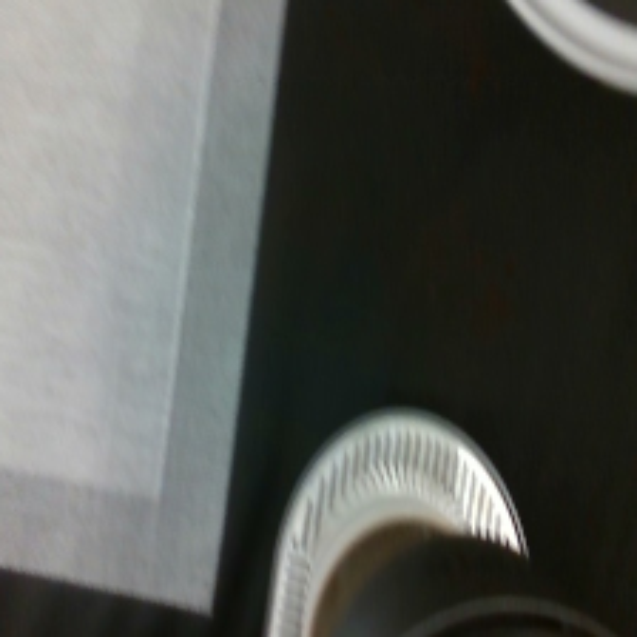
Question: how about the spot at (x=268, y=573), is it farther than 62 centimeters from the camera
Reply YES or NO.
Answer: NO

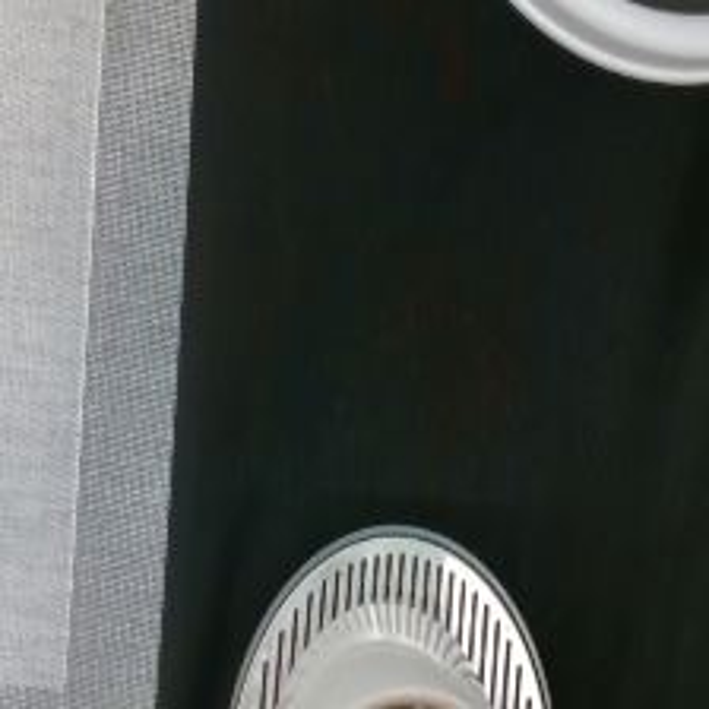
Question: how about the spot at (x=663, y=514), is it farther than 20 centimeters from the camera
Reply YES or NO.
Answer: YES

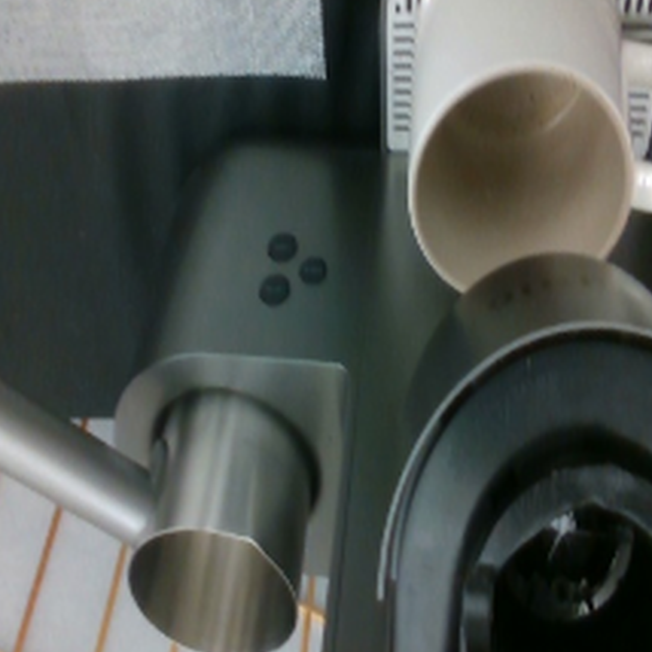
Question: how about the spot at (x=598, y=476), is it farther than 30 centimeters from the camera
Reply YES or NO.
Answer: NO

